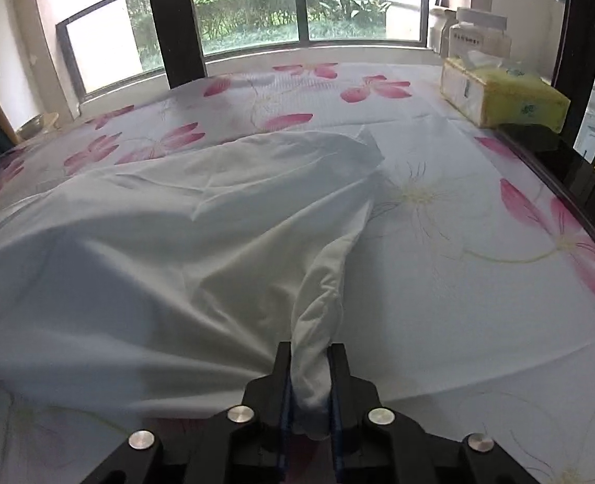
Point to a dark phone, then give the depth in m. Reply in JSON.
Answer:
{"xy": [578, 187], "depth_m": 0.176}

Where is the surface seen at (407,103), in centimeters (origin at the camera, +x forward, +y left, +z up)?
(30.2, -11.2, 14.7)

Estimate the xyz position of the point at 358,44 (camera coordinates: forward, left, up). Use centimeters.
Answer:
(159.6, -33.6, 115.1)

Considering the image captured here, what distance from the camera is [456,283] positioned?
0.142 m

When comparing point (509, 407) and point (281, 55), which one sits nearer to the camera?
point (509, 407)

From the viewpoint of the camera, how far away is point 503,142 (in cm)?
23.4

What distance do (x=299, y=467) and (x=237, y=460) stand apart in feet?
0.169

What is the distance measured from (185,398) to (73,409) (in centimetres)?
6.6

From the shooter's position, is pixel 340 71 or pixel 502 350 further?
pixel 340 71

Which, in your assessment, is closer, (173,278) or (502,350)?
(502,350)

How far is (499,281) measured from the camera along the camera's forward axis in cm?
13.8

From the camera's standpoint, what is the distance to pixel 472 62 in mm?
252

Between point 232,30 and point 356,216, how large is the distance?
1.905m

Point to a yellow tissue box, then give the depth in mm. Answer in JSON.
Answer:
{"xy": [499, 93], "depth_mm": 227}

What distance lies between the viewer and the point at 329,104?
31.5 centimetres

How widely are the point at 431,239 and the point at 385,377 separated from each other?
0.274 feet

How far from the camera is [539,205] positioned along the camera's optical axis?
6.86 inches

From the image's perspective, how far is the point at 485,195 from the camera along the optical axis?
0.186 meters

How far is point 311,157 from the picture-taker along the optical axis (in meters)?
0.190
